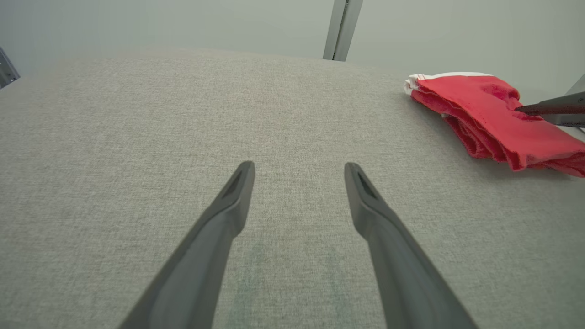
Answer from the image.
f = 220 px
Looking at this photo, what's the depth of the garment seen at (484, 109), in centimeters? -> 21.9
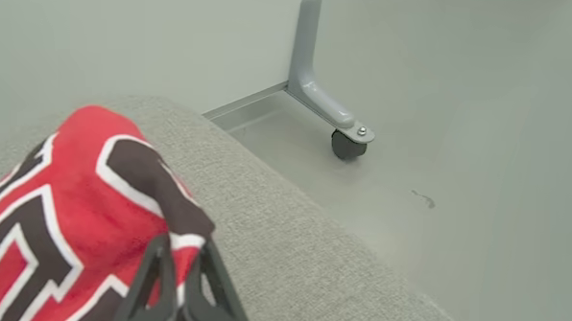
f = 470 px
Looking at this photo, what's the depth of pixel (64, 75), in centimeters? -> 61.2
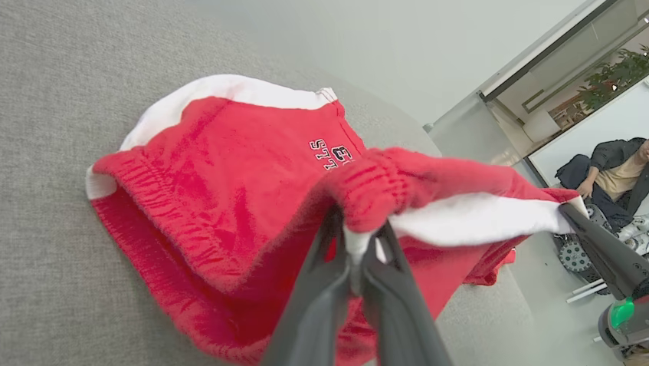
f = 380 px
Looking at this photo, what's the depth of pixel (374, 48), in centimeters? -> 90.6
